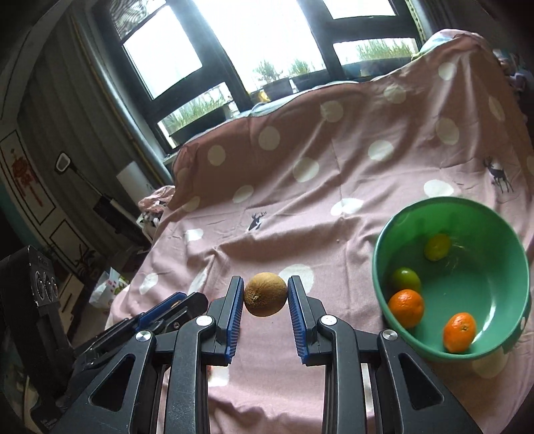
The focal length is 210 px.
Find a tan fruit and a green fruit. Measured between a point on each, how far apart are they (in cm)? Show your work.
Tan fruit: at (266, 291), depth: about 11.2 cm
Green fruit: at (405, 277), depth: about 19.7 cm
Gap across the image: about 16.4 cm
Depth gap = 19.7 - 11.2 = 8.5 cm
Distance = sqrt(gap across the image^2 + depth gap^2) = sqrt(16.4^2 + 8.5^2) = 18.5 cm
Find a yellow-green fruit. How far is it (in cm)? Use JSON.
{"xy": [438, 246], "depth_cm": 20.0}
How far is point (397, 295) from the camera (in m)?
0.18
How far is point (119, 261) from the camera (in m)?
1.58
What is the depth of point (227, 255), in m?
0.39
